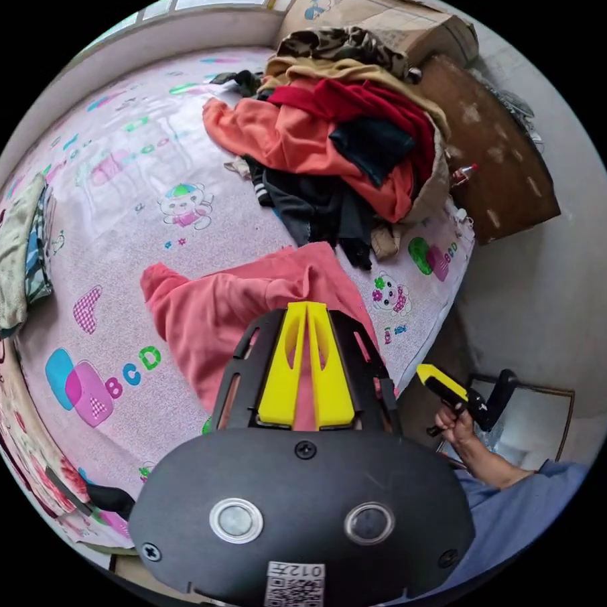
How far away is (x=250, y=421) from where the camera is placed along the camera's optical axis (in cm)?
5.9

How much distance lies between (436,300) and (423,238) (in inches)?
9.16

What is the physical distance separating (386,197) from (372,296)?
0.847ft

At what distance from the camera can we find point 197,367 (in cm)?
24.7

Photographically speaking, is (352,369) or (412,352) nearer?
(352,369)

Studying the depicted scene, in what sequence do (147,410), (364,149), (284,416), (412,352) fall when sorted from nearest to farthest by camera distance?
1. (284,416)
2. (147,410)
3. (364,149)
4. (412,352)

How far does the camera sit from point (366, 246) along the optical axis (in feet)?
1.475

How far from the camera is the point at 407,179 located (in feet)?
1.302

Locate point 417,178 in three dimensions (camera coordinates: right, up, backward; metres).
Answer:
(0.319, 0.348, -0.400)

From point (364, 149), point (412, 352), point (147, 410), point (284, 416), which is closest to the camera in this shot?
point (284, 416)

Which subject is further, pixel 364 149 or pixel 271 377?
pixel 364 149

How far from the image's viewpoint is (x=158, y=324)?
0.248 m

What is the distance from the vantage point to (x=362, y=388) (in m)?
0.071

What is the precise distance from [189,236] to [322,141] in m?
0.378

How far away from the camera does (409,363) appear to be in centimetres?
46.4

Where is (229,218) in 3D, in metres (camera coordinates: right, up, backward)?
(-0.160, 0.185, -0.367)

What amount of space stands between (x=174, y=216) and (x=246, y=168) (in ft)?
0.680

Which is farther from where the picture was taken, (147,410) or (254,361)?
(147,410)

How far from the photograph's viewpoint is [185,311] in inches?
9.50

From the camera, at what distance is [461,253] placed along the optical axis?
69.4cm

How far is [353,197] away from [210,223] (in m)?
0.339

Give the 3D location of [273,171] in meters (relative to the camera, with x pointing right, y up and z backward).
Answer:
(-0.072, 0.321, -0.388)

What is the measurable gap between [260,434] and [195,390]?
27.6cm
